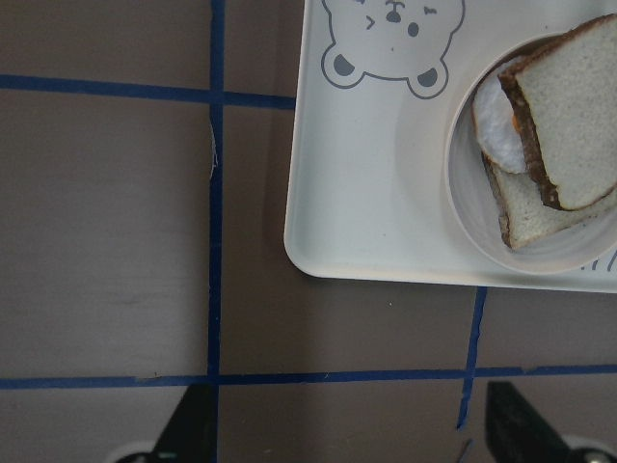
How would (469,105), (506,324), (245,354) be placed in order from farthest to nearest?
(506,324) > (245,354) > (469,105)

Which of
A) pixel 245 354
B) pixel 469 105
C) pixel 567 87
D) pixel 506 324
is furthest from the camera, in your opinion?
pixel 506 324

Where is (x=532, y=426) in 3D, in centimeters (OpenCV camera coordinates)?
(5.7, 5.0, 11.6)

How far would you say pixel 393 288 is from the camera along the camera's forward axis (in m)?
0.396

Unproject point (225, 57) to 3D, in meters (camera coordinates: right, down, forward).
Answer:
(-0.065, -0.132, 0.336)

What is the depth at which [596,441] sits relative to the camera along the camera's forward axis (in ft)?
1.533

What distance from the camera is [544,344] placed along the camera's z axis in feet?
1.418

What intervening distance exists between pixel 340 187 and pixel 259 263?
92 millimetres

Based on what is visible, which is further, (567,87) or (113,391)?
(113,391)

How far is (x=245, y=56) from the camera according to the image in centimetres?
33.8

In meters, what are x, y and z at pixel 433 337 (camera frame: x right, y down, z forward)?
(0.112, 0.095, 0.411)

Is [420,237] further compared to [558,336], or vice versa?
[558,336]

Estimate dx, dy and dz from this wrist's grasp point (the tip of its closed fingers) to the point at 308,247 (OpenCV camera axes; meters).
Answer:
(-0.015, -0.046, 0.213)

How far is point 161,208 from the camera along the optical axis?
0.351 m

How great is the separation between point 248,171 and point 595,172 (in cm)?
27.7

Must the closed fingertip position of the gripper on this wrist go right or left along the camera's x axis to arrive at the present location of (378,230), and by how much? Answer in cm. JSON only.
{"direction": "right", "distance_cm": 4.5}

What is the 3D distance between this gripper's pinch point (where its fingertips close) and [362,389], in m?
0.266

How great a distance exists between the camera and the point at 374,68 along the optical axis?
1.157 feet

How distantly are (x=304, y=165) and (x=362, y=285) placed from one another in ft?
0.383

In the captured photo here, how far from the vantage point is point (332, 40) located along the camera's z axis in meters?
0.344

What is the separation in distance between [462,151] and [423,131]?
0.038m

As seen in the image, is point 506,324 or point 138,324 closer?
point 138,324

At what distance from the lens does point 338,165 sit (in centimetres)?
36.4

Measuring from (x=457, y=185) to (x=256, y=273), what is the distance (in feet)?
0.608

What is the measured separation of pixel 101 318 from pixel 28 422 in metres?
0.110

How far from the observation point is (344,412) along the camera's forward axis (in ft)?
1.354

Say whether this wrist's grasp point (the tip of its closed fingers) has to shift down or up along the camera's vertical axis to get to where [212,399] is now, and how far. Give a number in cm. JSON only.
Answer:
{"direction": "down", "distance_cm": 8.8}
